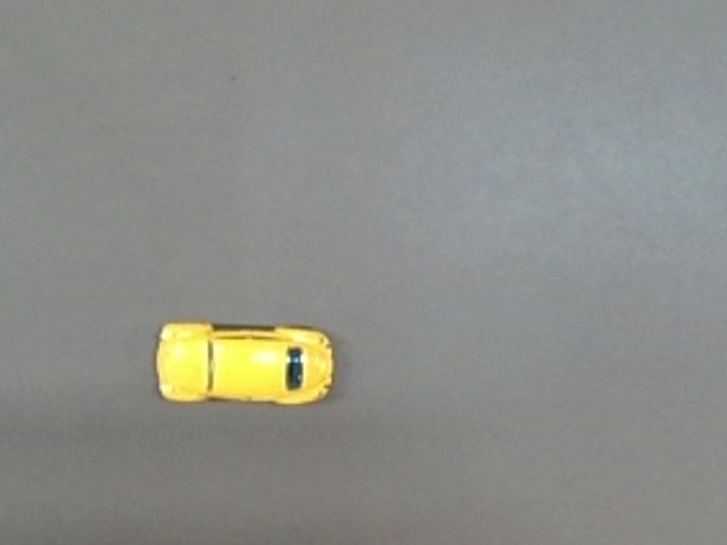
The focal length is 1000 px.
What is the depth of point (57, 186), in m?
0.599
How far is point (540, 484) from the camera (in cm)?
61.8
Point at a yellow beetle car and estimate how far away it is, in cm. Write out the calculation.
Pixel: (206, 358)
Endpoints: (157, 360), (332, 367)
Size in pixels = sqrt((332 - 157)**2 + (367 - 360)**2) = 175 px
Actual size ~ 10.2 cm
Distance from the camera = focal length * actual size / size in pixels = 1000 * 10.2 / 175 = 58.3 cm
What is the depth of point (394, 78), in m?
0.592
